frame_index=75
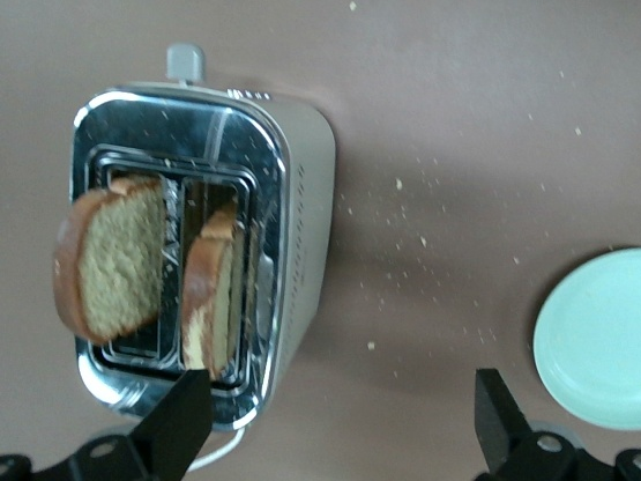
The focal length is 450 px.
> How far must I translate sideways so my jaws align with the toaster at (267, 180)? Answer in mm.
Left by 57mm.
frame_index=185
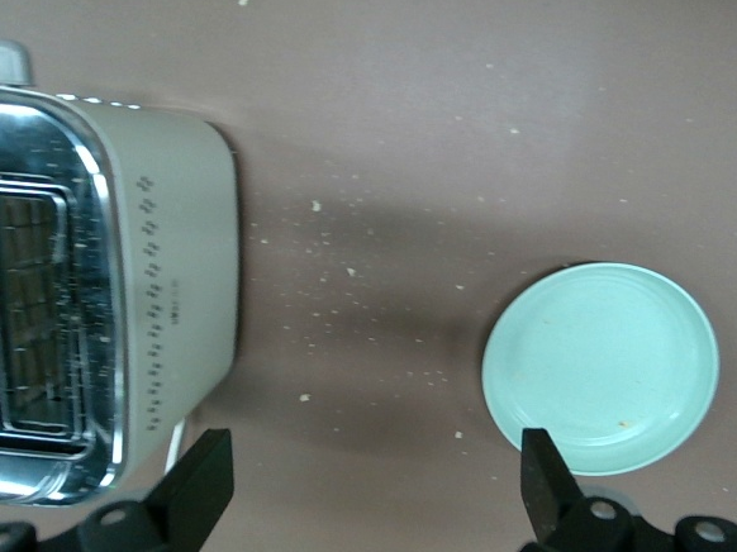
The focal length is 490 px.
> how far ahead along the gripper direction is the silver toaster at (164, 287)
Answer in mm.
152mm.
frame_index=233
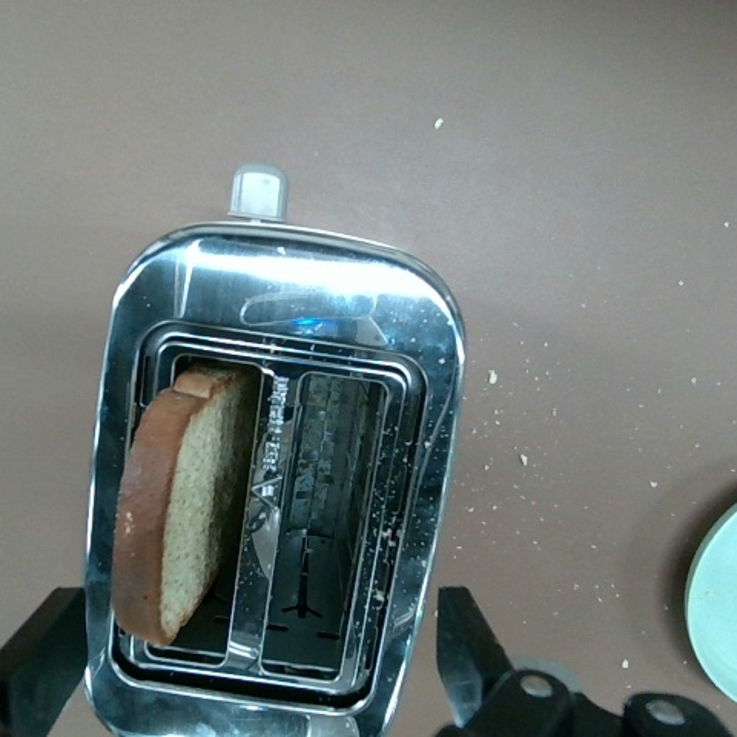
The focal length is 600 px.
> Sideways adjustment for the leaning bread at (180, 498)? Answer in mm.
Left by 34mm.
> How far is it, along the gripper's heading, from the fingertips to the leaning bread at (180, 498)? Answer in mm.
55mm.
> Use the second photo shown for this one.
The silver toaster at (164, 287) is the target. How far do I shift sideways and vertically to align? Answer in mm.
Left by 147mm; up by 27mm.
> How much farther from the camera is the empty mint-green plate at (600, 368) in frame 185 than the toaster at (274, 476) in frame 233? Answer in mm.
195mm.
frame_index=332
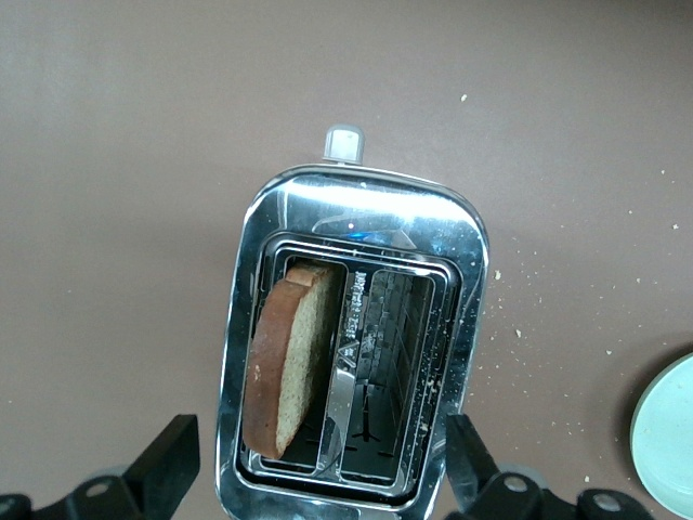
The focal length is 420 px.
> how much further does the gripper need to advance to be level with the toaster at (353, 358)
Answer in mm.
88mm.
